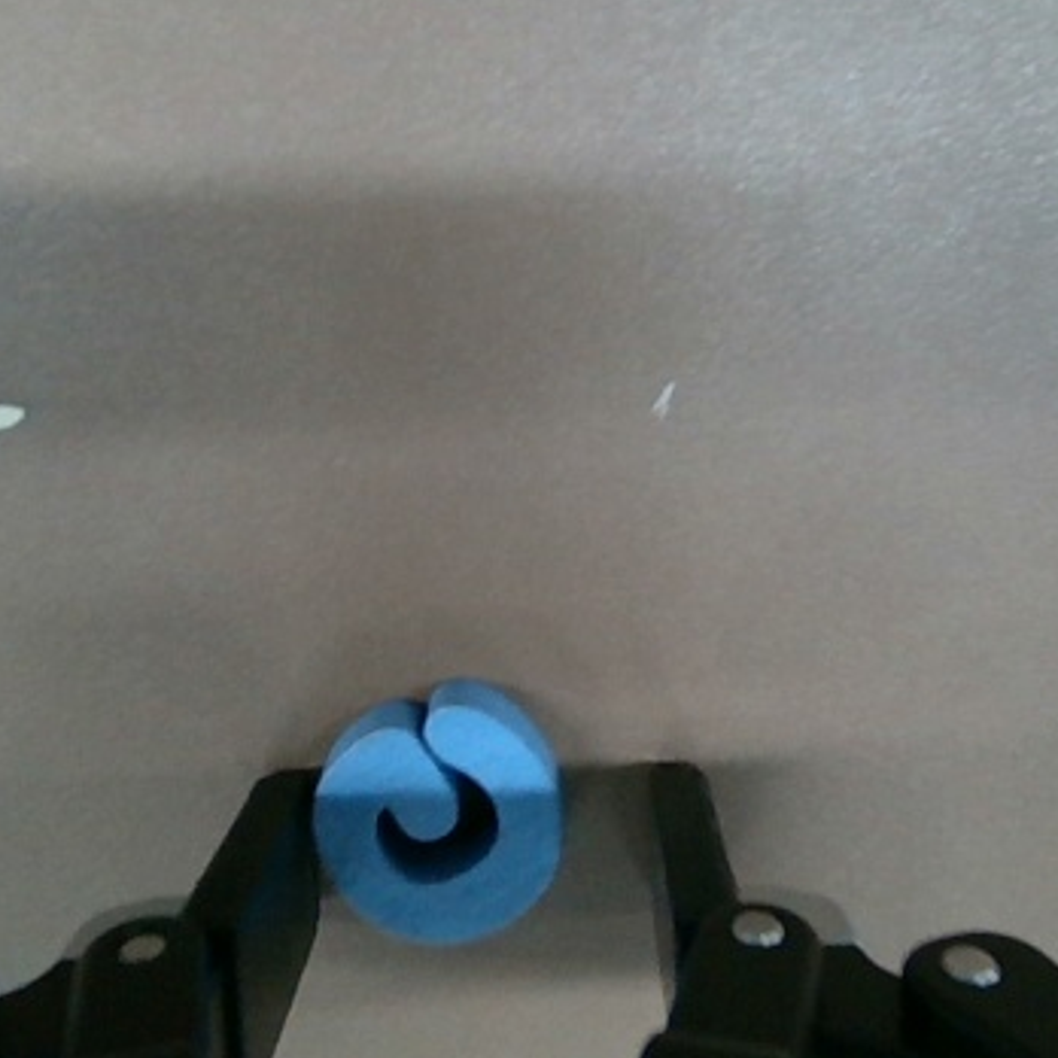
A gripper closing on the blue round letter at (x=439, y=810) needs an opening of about 31 mm.
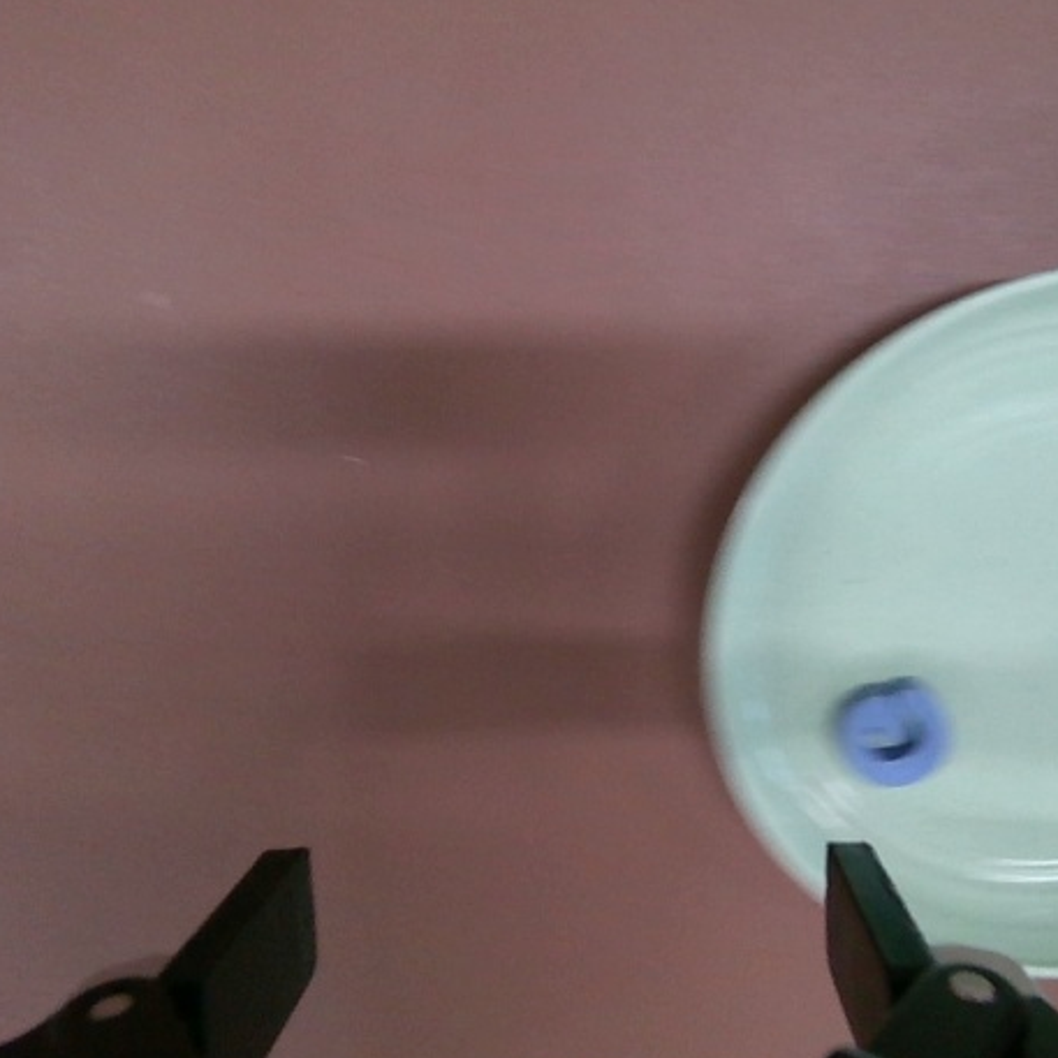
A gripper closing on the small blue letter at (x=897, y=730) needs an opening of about 32 mm.
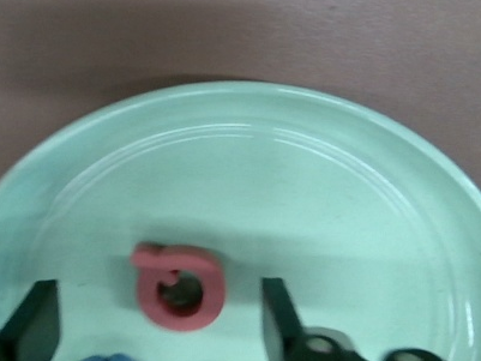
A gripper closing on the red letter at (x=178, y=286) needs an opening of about 32 mm.
